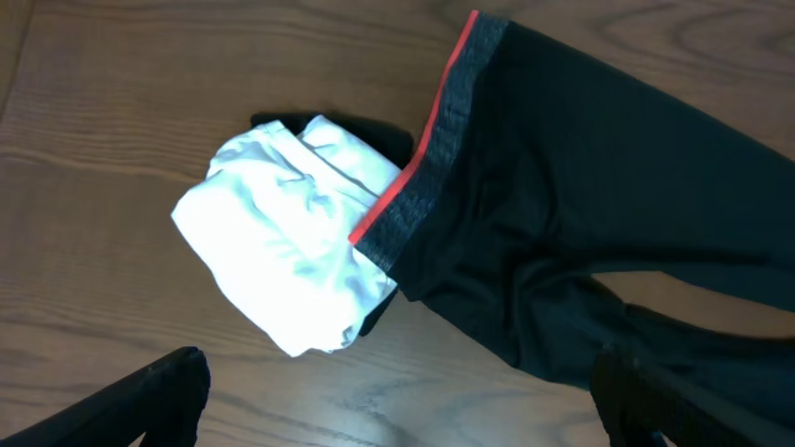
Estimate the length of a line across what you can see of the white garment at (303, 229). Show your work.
Physical size ≈ 20.8 cm
Edges: (213, 160), (386, 294)
Apparent size = √((386 - 213)² + (294 - 160)²) = 219 px
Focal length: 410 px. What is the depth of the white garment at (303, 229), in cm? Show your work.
Distance = focal length × physical size / apparent size = 410 × 20.8 / 219 = 38.9 cm
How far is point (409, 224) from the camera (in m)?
0.377
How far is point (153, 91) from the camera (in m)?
0.495
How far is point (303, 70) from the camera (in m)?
0.490
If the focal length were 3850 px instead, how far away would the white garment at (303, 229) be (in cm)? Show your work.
Distance = focal length × physical size / apparent size = 3850 × 20.8 / 219 = 365.7 cm
